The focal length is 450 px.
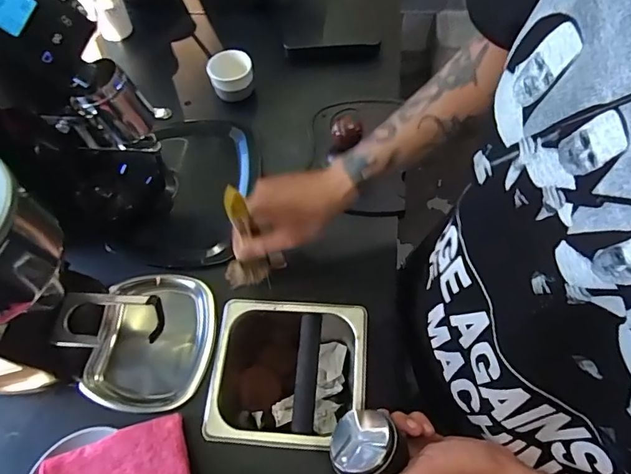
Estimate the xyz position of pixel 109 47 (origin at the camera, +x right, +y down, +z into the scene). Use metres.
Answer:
(-0.368, -0.339, 0.811)

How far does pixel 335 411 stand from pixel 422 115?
37.4 centimetres

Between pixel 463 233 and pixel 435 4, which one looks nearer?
pixel 463 233

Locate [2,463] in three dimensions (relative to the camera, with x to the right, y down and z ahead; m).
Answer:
(-0.338, 0.244, 0.489)

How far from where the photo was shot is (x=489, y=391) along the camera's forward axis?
1.241 ft

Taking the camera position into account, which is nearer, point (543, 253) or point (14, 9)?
point (543, 253)

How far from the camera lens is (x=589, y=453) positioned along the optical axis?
1.121 ft

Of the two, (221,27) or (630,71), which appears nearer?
(630,71)

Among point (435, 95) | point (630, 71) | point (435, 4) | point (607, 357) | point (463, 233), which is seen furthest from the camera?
point (435, 4)

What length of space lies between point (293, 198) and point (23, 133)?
1.103 feet

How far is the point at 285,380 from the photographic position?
590mm

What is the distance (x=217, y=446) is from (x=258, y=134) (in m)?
0.44

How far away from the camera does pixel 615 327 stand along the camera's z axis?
244mm

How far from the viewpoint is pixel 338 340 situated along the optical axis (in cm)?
61.0

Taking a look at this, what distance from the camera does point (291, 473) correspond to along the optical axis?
0.49 meters

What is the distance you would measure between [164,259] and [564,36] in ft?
1.64

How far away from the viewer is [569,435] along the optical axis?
0.35 m

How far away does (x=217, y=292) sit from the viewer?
0.57m

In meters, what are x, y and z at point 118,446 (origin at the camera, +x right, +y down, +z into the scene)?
(-0.204, 0.216, 0.469)

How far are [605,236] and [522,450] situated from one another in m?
0.27

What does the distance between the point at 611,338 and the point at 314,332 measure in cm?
34.9

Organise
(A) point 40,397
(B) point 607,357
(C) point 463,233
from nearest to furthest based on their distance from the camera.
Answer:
1. (B) point 607,357
2. (C) point 463,233
3. (A) point 40,397

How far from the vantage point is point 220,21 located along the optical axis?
779 mm
